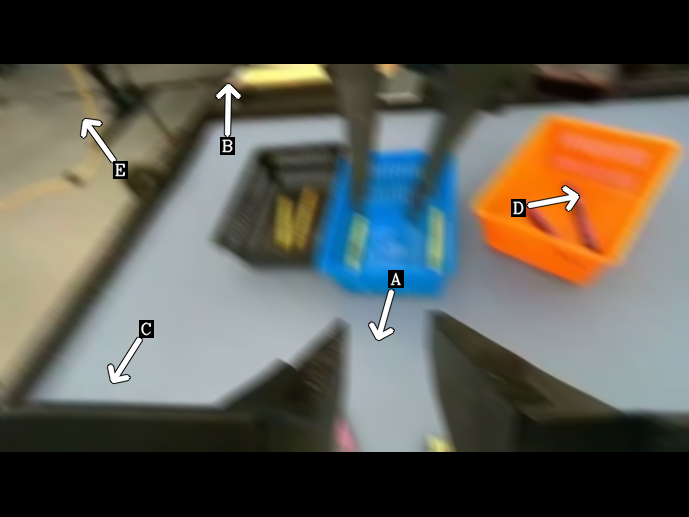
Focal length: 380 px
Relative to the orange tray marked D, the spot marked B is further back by 28.5 centimeters.
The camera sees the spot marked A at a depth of 33.5 centimeters.
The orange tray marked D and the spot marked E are 321.7 centimeters apart.
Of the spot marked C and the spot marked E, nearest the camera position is the spot marked C.
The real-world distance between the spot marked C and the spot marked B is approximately 50.7 centimeters.
